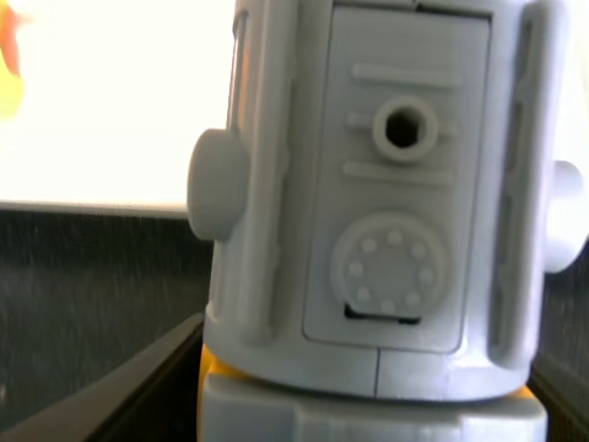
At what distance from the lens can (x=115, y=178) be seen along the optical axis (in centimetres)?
17.4

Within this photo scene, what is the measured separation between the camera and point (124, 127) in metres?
0.182

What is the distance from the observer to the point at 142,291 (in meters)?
0.249

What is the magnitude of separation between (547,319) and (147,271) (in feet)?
0.801

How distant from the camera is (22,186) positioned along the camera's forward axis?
0.176 metres

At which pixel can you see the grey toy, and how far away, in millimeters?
(381, 195), 55 millimeters

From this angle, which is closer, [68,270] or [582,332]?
[582,332]

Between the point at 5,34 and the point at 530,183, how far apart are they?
237mm

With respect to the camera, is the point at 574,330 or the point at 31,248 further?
the point at 31,248

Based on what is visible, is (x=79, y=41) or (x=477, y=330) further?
(x=79, y=41)

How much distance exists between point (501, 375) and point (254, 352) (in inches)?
1.40

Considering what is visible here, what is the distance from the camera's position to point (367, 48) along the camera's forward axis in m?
0.055

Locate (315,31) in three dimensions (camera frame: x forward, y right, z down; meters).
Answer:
(0.056, 0.003, -0.027)

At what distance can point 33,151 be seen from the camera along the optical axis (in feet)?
0.593

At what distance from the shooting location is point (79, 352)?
0.239 meters

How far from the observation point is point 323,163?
0.184ft

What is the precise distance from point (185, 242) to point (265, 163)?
0.696ft

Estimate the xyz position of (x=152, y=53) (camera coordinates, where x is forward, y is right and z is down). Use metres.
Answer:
(0.195, -0.068, -0.080)
